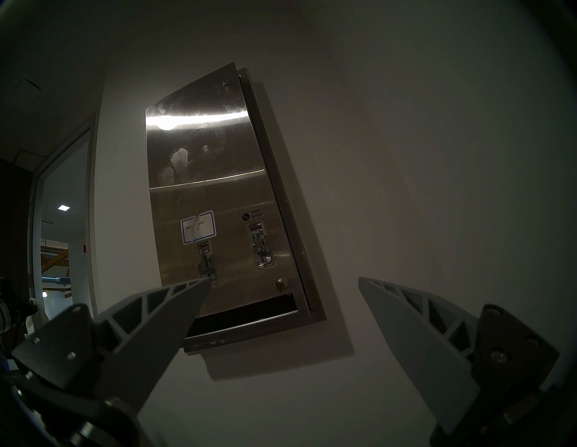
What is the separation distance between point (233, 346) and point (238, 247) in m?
0.211

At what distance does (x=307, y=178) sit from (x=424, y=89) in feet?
1.147

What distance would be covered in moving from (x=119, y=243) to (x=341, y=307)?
2.043 ft

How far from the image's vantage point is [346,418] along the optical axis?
1.166ft

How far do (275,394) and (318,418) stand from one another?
9.6 centimetres

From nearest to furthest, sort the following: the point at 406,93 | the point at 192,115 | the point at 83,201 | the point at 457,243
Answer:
the point at 457,243 < the point at 406,93 < the point at 192,115 < the point at 83,201

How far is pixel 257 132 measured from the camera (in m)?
0.530

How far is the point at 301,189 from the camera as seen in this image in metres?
0.481

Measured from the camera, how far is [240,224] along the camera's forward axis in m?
0.451

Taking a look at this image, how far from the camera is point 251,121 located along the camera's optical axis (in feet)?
1.634

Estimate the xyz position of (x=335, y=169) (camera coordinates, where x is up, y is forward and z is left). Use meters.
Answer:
(0.115, 0.474, -0.110)

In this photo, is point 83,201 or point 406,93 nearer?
point 406,93

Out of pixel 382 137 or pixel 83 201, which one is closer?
pixel 382 137

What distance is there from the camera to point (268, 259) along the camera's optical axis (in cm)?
42.4

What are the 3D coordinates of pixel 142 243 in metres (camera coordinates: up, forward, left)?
(-0.060, 0.561, 0.385)

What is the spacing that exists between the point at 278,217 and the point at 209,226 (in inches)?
6.05

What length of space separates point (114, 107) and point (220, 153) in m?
0.636

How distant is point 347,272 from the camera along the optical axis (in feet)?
1.380

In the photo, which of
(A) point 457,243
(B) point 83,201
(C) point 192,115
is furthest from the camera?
(B) point 83,201

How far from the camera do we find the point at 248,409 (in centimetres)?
40.5

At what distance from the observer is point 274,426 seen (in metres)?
0.385

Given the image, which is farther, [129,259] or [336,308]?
[129,259]

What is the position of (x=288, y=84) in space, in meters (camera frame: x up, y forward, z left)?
(0.365, 0.554, -0.011)
